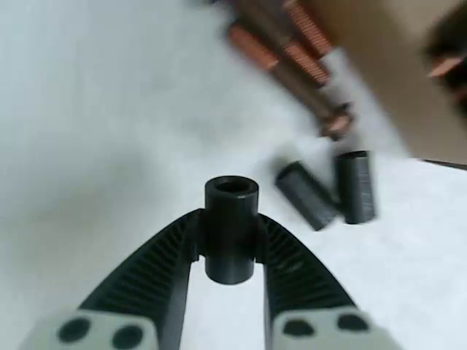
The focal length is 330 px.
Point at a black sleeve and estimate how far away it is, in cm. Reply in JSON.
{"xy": [231, 200], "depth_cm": 11.4}
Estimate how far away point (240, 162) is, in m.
0.171
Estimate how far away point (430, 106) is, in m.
0.134
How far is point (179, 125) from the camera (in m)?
0.166
